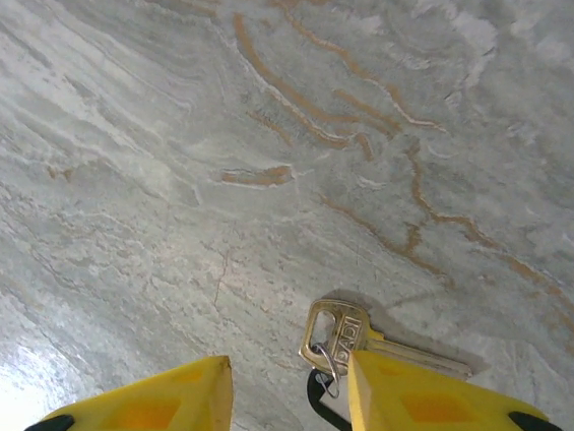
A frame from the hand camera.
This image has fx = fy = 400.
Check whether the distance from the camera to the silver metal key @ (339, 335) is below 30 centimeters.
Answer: yep
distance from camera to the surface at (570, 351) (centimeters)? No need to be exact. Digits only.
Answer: 11
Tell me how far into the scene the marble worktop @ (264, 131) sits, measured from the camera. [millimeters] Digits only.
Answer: 126
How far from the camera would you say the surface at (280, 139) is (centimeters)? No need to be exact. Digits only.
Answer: 13
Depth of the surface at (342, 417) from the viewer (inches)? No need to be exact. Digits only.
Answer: 5
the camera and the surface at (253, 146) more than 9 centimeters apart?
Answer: yep
